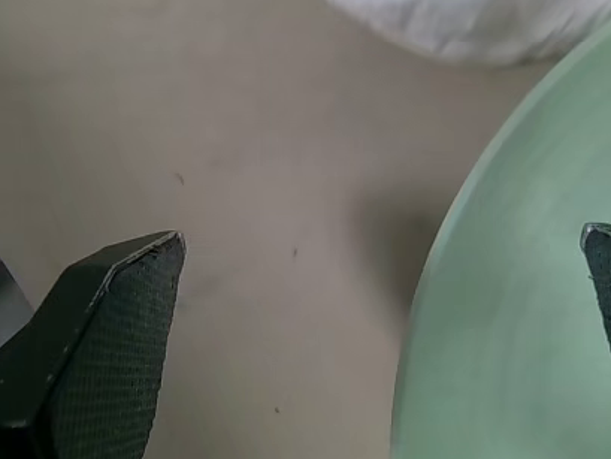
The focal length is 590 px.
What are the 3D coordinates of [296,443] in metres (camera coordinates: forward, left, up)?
(0.130, 0.002, -0.046)

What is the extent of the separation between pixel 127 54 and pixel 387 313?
3.93 inches

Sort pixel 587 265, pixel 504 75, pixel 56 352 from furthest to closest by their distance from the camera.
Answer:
pixel 504 75, pixel 587 265, pixel 56 352

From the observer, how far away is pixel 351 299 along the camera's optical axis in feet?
0.440

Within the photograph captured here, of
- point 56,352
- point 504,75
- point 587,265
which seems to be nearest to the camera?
point 56,352

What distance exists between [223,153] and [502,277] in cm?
7.7

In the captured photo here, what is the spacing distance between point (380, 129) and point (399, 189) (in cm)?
1.5

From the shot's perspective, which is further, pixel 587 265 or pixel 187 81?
pixel 187 81

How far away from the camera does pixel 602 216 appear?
0.351 ft

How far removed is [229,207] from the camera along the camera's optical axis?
0.478 feet

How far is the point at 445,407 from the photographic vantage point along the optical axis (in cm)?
10.3

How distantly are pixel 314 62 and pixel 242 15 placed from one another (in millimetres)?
26

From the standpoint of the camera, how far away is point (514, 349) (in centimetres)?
10.6

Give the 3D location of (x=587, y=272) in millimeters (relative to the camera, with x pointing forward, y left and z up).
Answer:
(104, -51, -8)

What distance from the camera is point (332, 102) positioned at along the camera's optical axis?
0.142 meters

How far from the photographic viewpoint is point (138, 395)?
0.081m

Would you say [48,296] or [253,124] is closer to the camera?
[48,296]

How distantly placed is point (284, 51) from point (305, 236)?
48mm

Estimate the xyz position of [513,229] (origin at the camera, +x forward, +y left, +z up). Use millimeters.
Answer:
(102, -36, 0)

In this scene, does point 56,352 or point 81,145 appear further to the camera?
point 81,145

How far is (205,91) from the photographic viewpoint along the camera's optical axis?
153 millimetres

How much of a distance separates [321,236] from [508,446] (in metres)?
0.060

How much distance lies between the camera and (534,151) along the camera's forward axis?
0.097 meters
